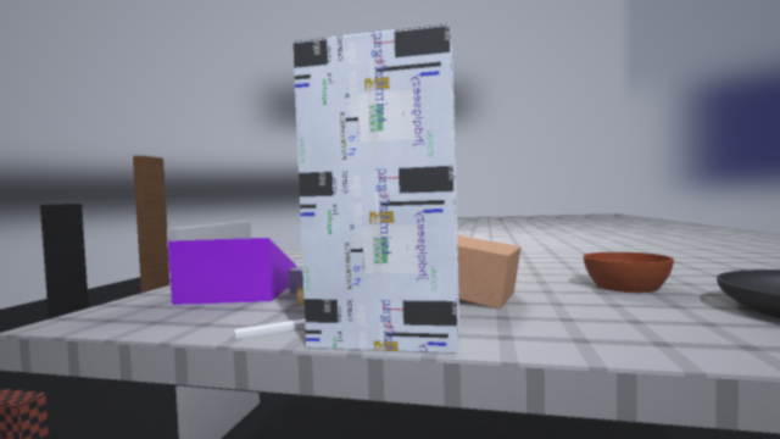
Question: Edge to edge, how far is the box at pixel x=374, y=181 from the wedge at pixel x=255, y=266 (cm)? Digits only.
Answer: 11.0

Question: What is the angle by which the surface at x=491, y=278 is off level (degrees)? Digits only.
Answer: 90

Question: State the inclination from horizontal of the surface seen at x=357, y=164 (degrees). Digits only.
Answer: 90

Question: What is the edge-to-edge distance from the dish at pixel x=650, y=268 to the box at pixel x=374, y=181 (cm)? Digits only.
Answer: 18.1

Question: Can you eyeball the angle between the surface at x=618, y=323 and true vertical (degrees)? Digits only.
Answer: 90

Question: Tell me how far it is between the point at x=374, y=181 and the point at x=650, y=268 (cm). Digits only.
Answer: 27.9

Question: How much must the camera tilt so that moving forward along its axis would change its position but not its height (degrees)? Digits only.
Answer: 3

